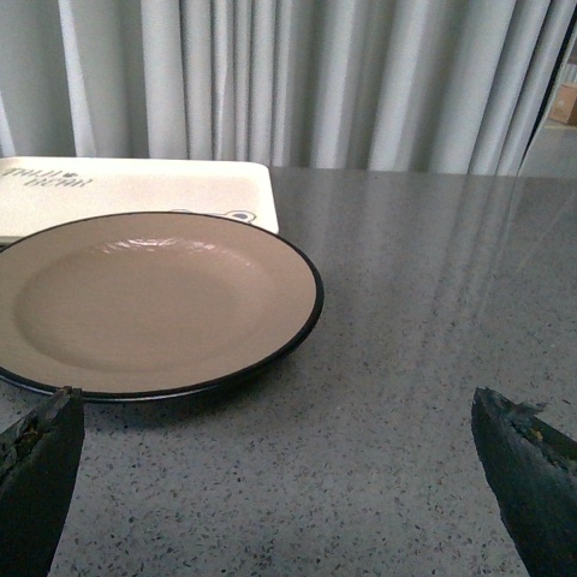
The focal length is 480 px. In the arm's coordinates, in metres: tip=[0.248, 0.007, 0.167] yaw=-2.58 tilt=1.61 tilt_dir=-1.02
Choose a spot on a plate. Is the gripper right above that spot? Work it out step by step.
Plate: at (136, 305)
Going straight down, the gripper lands: below the image
Offset right in the image ≈ -0.075 m
Offset up in the image ≈ 0.219 m
Image right, in the arm's axes = (cos(yaw), sin(yaw)) = (cos(-2.58), sin(-2.58)) = (-0.846, -0.533)
Image up, in the arm's axes = (-sin(yaw), cos(yaw)) = (0.533, -0.846)
Move = offset right × image right + offset up × image up = -0.075 × (-0.846, -0.533) + 0.219 × (0.533, -0.846) = (0.180, -0.145) m
Goal = tip + move = (0.248, 0.007) + (0.180, -0.145) = (0.428, -0.138) m
Length of the move = √(0.180² + (-0.145)²) = 0.231 m
Lined up (within 0.02 m)? 0.231 ≥ 0.02, so no
